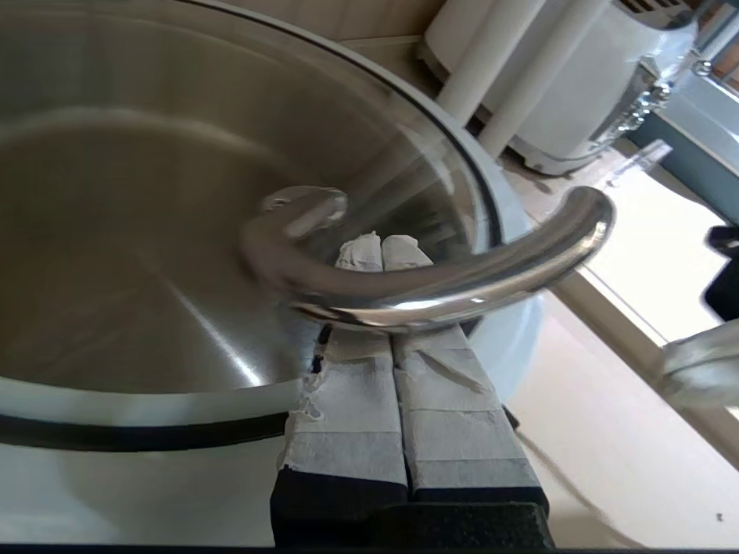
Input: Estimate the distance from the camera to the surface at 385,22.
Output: 23.9 inches
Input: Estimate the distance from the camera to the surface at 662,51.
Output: 21.4 inches
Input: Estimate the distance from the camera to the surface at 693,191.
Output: 30.2 inches
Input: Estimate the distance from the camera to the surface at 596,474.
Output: 15.5 inches
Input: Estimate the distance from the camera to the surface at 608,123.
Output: 23.4 inches
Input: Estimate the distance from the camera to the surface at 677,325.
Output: 21.6 inches
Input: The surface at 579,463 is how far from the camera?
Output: 15.6 inches
